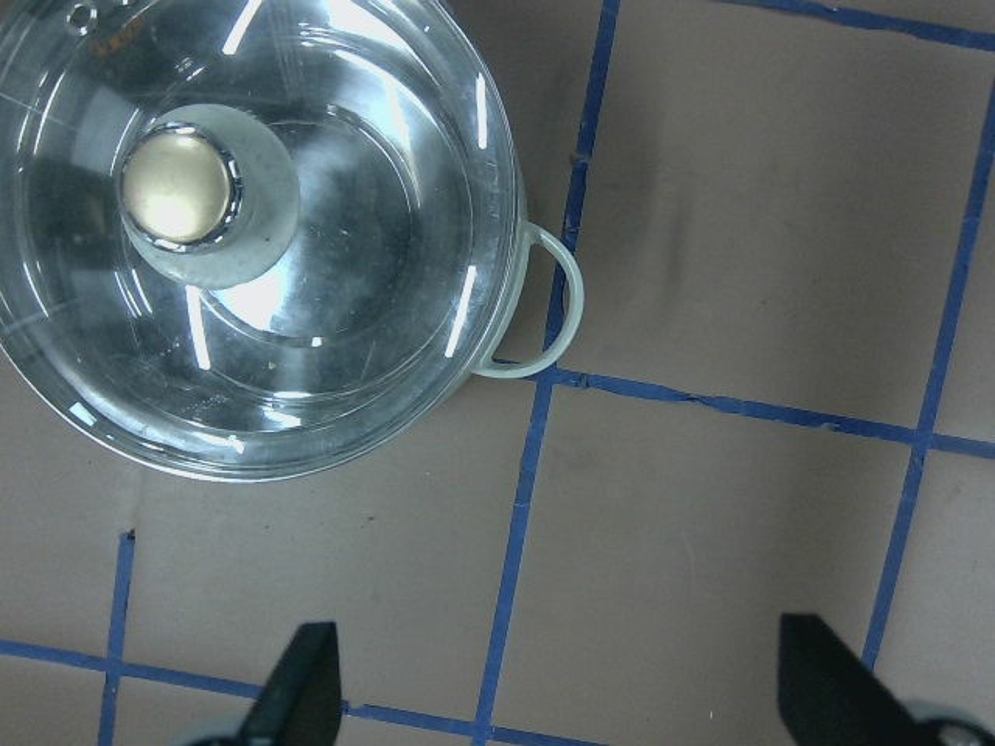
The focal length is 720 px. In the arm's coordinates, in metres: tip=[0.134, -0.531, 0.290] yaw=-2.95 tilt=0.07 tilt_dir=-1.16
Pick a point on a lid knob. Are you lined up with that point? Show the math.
Lid knob: at (178, 190)
Spot straight below the gripper: (529, 447)
Error right in the picture ≈ -0.121 m
Error up in the picture ≈ 0.118 m
Picture right, in the arm's axes = (cos(yaw), sin(yaw)) = (cos(-2.95), sin(-2.95)) = (-0.982, -0.190)
Picture up, in the arm's axes = (-sin(yaw), cos(yaw)) = (0.190, -0.982)
Move = error right × picture right + error up × picture up = -0.121 × (-0.982, -0.190) + 0.118 × (0.190, -0.982) = (0.141, -0.093) m
Goal = tip + move = (0.134, -0.531) + (0.141, -0.093) = (0.275, -0.624) m
Length of the move = √(0.141² + (-0.093)²) = 0.169 m
Lined up (within 0.02 m)? 0.169 ≥ 0.02, so no
